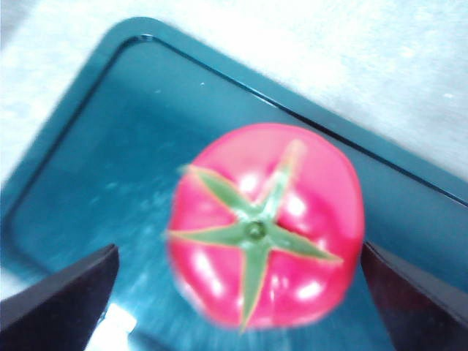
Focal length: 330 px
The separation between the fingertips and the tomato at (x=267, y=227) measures 0.026 m.
